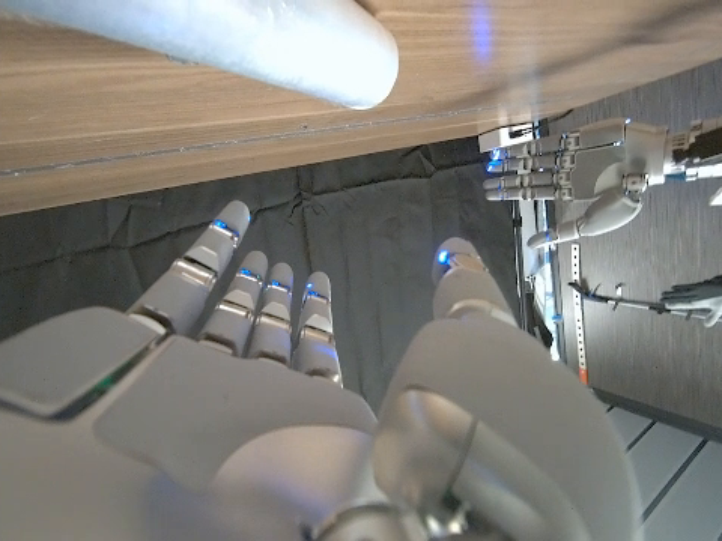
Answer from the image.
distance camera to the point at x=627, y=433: 1847 mm
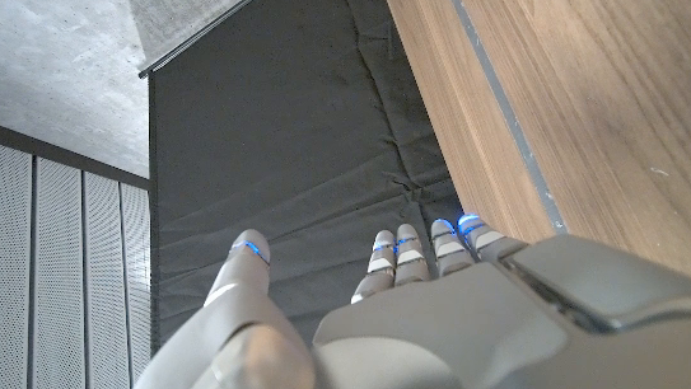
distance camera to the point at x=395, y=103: 689 mm
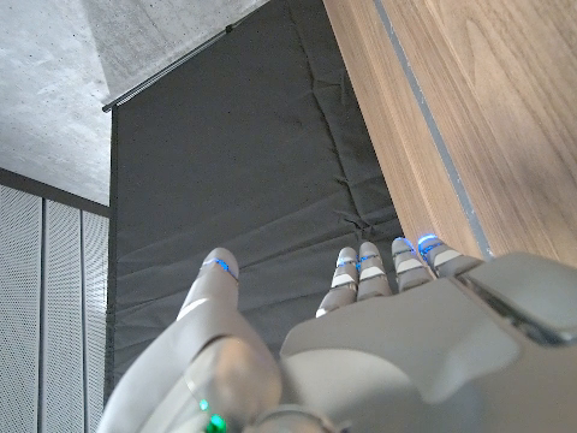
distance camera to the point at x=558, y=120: 129 mm
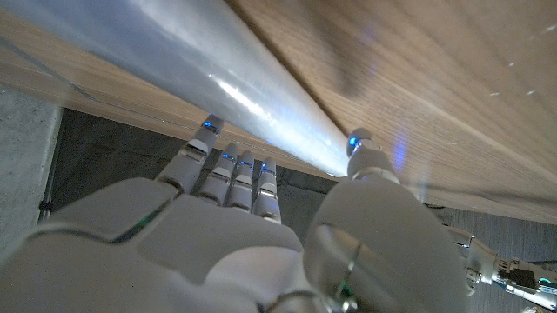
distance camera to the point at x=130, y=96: 285 mm
